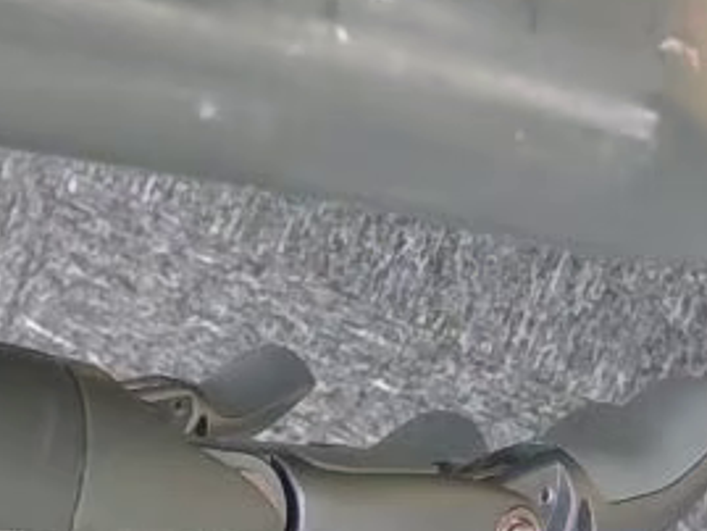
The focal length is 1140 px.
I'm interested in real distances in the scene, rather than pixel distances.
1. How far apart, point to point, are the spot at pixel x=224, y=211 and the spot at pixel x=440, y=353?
205 millimetres
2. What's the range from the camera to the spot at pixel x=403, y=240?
855 millimetres
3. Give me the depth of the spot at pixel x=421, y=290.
853 millimetres
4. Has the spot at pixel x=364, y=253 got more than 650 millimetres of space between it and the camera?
Yes
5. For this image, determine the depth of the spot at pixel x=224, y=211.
904 millimetres
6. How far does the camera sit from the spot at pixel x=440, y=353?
850 millimetres
